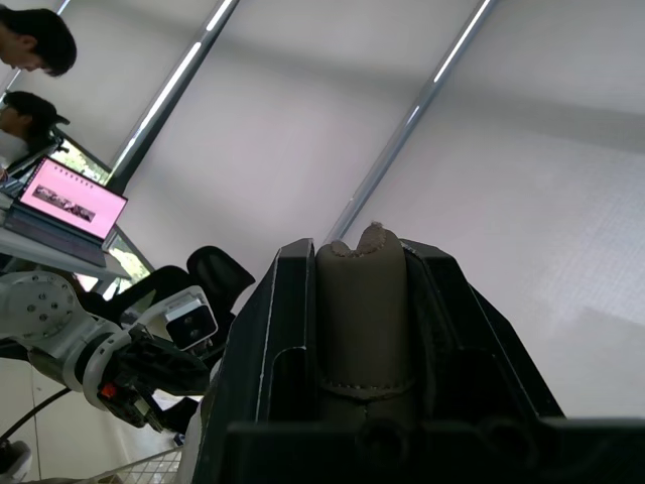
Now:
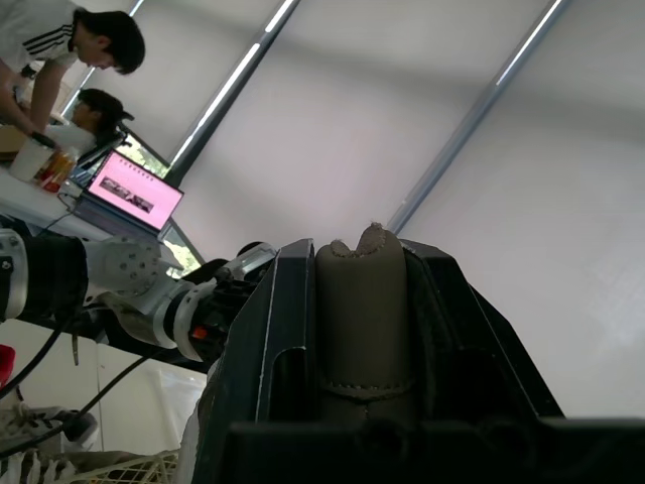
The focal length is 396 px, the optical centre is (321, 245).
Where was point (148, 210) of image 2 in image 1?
[89, 218]
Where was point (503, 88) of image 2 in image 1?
[440, 85]
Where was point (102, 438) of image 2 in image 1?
[38, 466]
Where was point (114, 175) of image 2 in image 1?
[49, 184]
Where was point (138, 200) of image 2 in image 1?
[77, 208]
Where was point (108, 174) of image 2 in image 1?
[42, 183]
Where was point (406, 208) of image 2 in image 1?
[354, 205]
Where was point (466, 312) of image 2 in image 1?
on the gripper
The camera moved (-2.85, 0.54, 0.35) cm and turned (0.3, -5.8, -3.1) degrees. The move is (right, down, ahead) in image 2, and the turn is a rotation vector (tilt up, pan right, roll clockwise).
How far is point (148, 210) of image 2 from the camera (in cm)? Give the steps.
Same point in image 1: (89, 218)
Lens distortion: small
Corrected for the turn = (89, 218) rotated by (-0.3, 5.8, 3.1) degrees = (142, 211)
Shift in x = 142 − 148 = -6 px, too small to triangulate
Depth ≈ 157.5 cm
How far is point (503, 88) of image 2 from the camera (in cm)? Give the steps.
Same point in image 1: (440, 85)
Lens distortion: small
Corrected for the turn = (440, 85) rotated by (-0.3, 5.8, 3.1) degrees = (494, 89)
Shift in x = 494 − 503 = -9 px, too small to triangulate
Depth ≈ 117.2 cm
